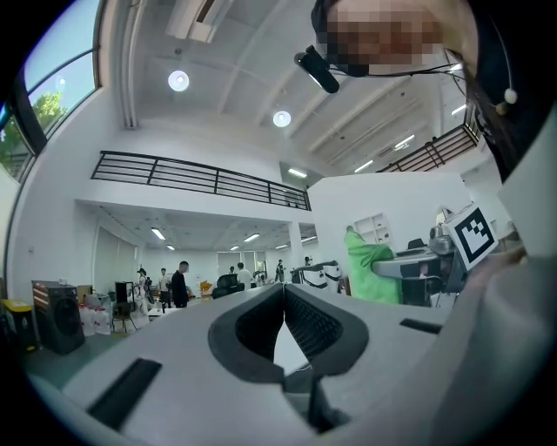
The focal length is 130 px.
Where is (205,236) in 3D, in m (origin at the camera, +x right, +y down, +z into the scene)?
(-2.580, 0.509, 4.190)

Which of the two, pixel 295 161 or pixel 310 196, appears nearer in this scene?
pixel 310 196

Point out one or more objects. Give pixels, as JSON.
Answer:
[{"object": "cloth", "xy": [370, 274]}]

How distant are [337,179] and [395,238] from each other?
7.013ft

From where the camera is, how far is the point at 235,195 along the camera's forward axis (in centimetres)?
310.5

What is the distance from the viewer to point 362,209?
281.9 centimetres

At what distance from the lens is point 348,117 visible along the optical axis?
397.7 centimetres

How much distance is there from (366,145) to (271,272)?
818.3cm

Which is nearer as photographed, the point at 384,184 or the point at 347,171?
the point at 384,184

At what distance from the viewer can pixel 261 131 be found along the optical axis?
4.25 metres

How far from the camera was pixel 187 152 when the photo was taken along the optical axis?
264.2 centimetres

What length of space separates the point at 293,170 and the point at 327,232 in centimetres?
349.0

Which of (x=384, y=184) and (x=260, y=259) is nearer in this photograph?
(x=384, y=184)

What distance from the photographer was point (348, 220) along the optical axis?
308.6 cm

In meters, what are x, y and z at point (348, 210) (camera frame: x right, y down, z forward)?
(1.732, -0.292, 3.101)

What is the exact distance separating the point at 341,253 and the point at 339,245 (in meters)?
0.21

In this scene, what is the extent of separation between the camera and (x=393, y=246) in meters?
2.19

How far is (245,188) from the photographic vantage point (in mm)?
3312
